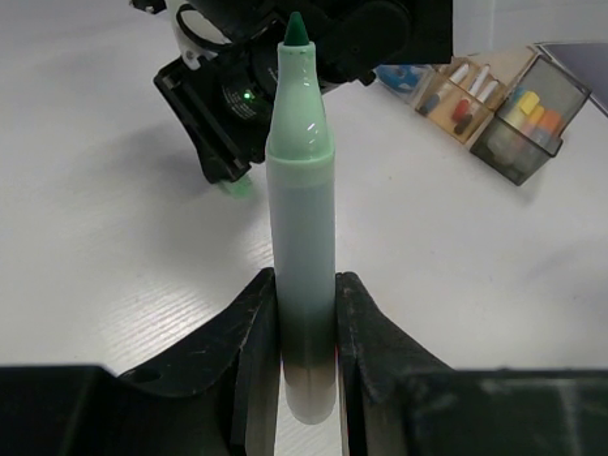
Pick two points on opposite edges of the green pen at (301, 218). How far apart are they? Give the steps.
Physical size ≈ 1.3 cm
Endpoints: (271, 218), (335, 218)
Size in the image = 335 − 271 = 64 px
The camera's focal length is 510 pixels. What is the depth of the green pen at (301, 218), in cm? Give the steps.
Distance = focal length × physical size / size in the image = 510 × 1.3 / 64 = 10.4 cm
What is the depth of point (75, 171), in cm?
43.6
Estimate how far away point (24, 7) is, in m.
0.510
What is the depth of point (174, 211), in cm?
44.5
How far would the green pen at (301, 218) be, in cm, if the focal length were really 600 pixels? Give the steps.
Distance = focal length × physical size / size in the image = 600 × 1.3 / 64 = 12.2 cm
